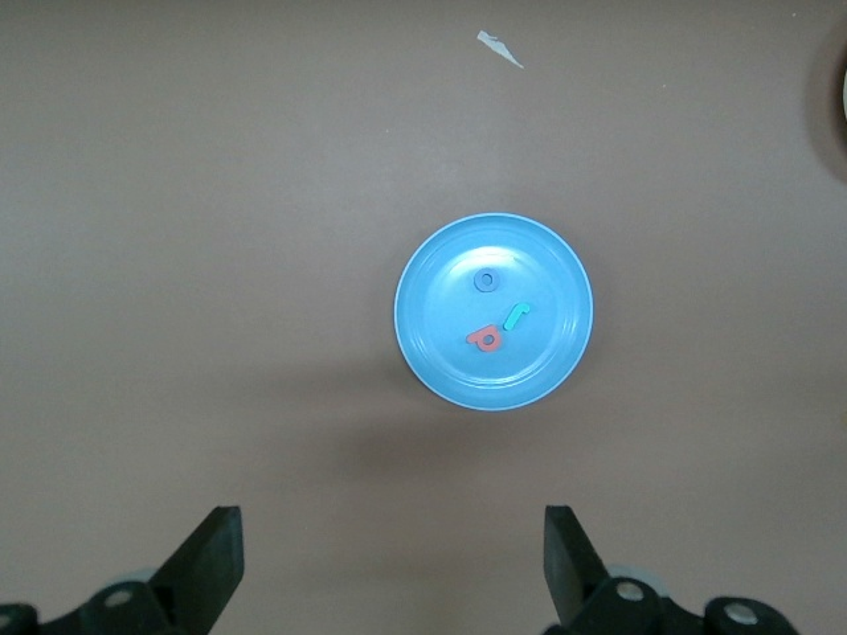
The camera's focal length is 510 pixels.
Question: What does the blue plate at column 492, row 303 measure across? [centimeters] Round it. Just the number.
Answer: 20

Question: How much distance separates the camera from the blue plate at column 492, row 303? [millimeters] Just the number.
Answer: 526

